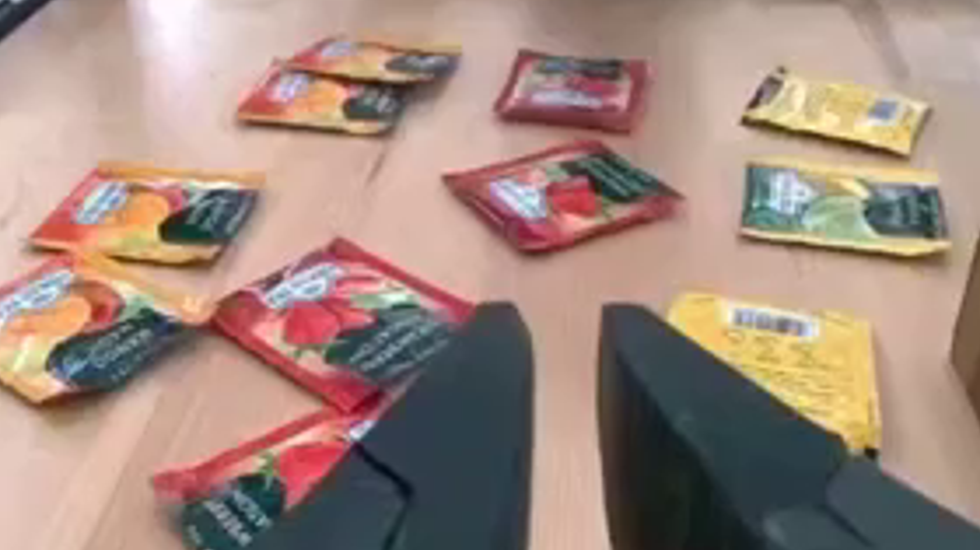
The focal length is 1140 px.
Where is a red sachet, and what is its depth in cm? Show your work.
Pixel: (561, 92)
Edge pixels: (504, 84), (643, 98)
Span in pixels = sqrt((643 - 504)**2 + (98 - 84)**2) = 140 px
True span ~ 6.7 cm
Depth = focal length * true span / span in pixels = 1140 * 6.7 / 140 = 54.6 cm
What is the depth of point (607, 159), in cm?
48.5
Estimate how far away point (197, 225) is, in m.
0.436
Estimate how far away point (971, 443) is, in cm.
33.3
